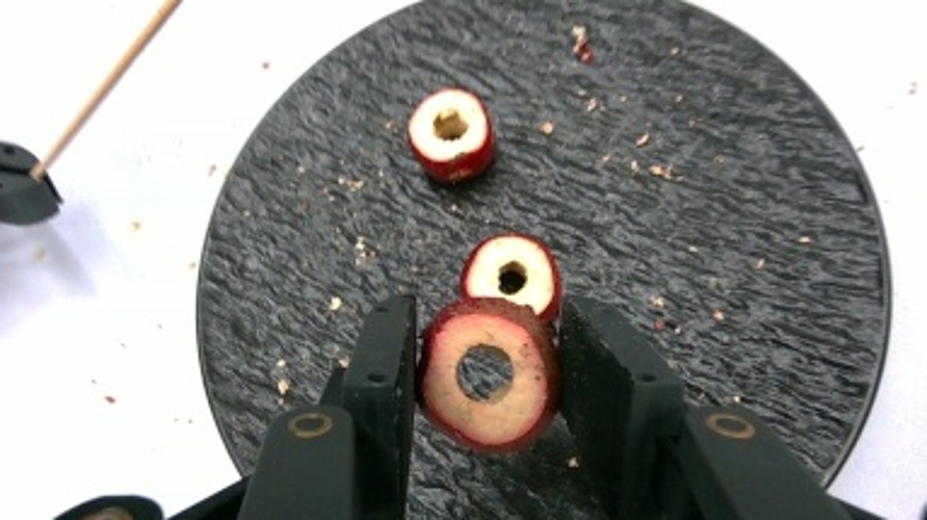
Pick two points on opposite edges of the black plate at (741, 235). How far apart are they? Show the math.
Real size ≈ 20.9 cm
Opposite edges: (210, 234), (885, 242)
Apparent size = sqrt((885 - 210)^2 + (242 - 234)^2) = 675 px
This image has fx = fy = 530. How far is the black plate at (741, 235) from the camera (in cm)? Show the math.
Distance = focal length * real size / apparent size = 530 * 20.9 / 675 = 16.4 cm
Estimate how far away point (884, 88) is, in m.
0.172
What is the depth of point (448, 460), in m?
0.160
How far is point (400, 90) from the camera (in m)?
0.197
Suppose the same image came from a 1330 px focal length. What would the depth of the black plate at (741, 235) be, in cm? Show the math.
Distance = focal length * real size / apparent size = 1330 * 20.9 / 675 = 41.2 cm
